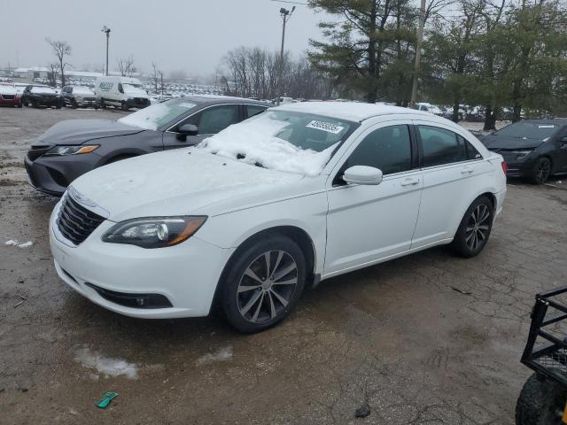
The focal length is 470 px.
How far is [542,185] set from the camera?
34.9 ft

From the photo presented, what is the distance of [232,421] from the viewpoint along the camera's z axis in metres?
2.54

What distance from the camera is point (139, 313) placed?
9.56ft

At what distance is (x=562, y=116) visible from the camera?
2119 centimetres

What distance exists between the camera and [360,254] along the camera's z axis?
389 cm

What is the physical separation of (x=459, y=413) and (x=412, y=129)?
98.0 inches

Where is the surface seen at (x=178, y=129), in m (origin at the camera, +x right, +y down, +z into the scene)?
(-1.37, -1.08, 6.17)

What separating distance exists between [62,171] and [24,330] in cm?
270

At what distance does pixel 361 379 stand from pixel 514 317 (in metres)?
1.74

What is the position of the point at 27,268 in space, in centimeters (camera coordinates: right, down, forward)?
(-228, 50, 421)

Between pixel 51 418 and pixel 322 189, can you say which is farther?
pixel 322 189

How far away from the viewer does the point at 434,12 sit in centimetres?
2769

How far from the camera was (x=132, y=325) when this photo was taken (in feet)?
11.1

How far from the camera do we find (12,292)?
148 inches

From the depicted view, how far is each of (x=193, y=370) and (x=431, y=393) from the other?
4.80ft

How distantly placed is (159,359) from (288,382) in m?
0.84

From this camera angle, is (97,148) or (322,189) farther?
(97,148)

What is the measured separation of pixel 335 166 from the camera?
363 cm

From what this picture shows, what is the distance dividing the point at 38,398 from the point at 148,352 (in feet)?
2.23

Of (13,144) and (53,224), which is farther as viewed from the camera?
(13,144)

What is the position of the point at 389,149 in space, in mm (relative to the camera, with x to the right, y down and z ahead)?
(916, -548, 4102)

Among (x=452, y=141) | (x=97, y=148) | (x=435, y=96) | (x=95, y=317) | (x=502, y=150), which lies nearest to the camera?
(x=95, y=317)

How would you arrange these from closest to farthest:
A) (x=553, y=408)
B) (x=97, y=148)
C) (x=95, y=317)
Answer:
(x=553, y=408) → (x=95, y=317) → (x=97, y=148)
